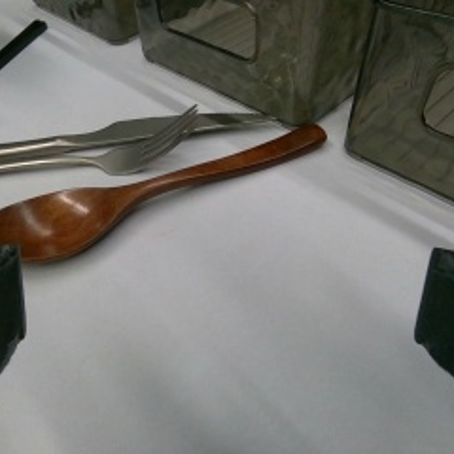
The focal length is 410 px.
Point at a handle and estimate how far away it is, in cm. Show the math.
Position in the image: (307, 137)
Edge pixels: (135, 198), (324, 133)
Apparent span = sqrt((324 - 135)^2 + (198 - 133)^2) = 200 px
True span: about 10.7 cm
Distance = focal length * true span / apparent span = 410 * 10.7 / 200 = 21.9 cm
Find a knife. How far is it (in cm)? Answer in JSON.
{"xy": [125, 131], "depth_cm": 24.4}
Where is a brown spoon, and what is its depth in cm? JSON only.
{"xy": [55, 222], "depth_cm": 19.2}
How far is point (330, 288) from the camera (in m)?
0.164
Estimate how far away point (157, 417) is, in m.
0.140
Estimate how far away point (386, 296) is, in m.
0.158
